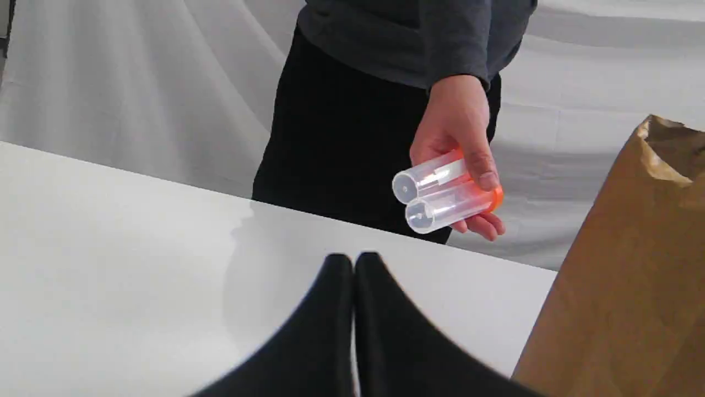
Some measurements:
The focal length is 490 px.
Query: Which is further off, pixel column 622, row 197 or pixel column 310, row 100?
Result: pixel column 310, row 100
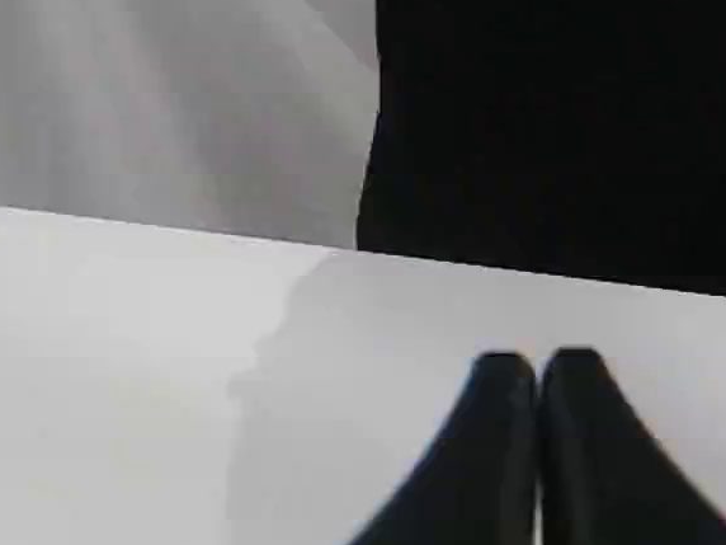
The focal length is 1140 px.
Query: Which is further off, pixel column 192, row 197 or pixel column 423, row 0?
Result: pixel column 192, row 197
